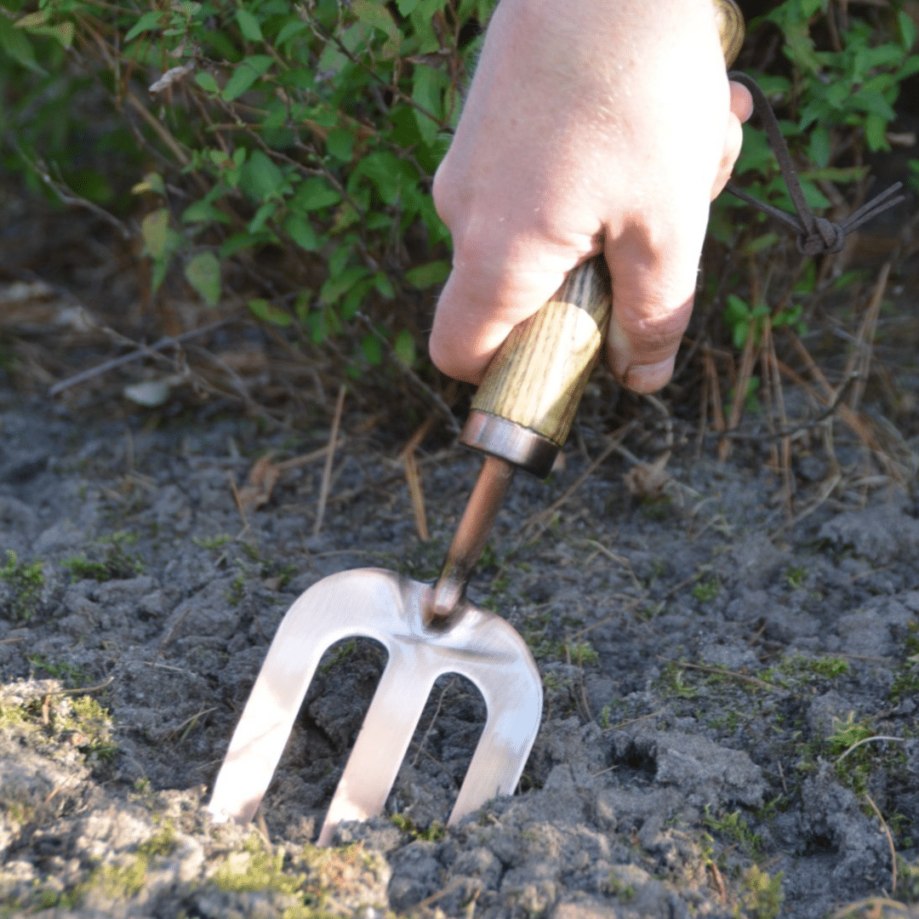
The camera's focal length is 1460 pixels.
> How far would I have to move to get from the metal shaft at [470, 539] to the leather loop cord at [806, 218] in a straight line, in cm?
around 14.8 cm
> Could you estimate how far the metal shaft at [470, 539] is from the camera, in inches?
around 17.3 in
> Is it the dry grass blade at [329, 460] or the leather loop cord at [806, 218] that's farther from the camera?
the dry grass blade
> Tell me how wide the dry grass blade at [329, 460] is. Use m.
around 0.003 m
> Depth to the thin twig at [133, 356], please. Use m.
around 0.591 m
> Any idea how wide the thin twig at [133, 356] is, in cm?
around 0.3 cm
